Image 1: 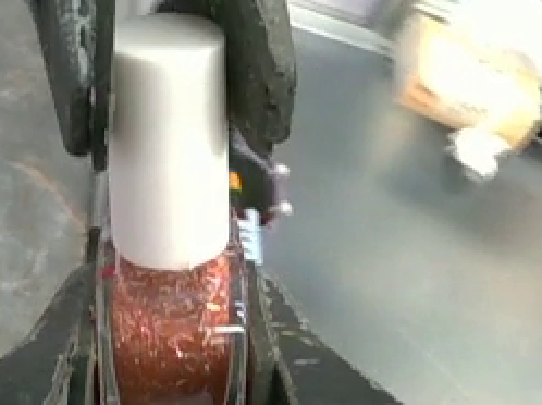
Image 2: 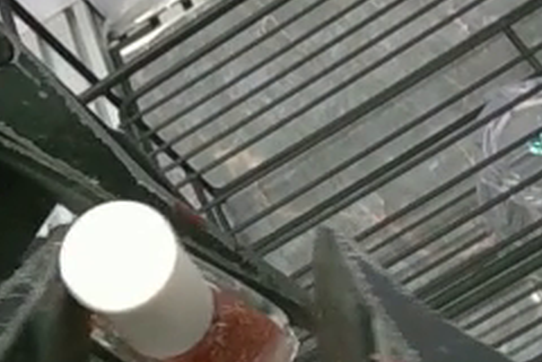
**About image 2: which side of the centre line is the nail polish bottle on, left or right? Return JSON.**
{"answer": "left"}

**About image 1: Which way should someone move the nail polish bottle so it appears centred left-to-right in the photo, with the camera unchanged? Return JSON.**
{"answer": "right"}

